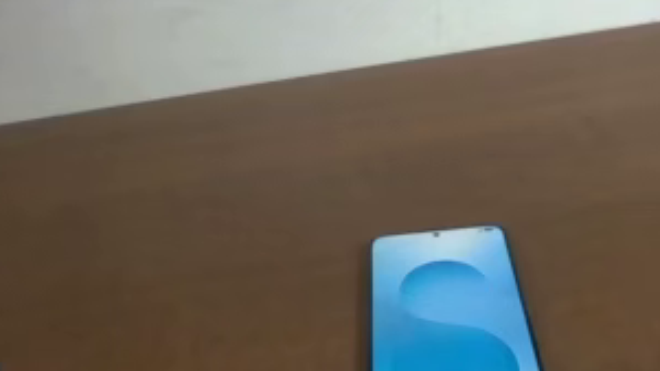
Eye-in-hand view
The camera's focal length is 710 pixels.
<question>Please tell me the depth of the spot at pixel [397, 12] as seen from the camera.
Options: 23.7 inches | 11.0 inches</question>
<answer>23.7 inches</answer>
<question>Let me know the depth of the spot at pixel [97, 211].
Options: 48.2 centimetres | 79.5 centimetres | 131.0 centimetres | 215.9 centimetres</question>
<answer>48.2 centimetres</answer>
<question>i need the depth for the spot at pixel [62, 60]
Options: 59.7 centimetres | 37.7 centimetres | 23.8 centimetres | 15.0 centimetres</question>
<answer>59.7 centimetres</answer>
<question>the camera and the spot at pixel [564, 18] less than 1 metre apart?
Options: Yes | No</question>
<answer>Yes</answer>
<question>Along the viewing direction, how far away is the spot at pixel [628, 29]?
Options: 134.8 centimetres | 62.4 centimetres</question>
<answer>62.4 centimetres</answer>
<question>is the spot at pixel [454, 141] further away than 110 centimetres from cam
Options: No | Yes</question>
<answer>No</answer>
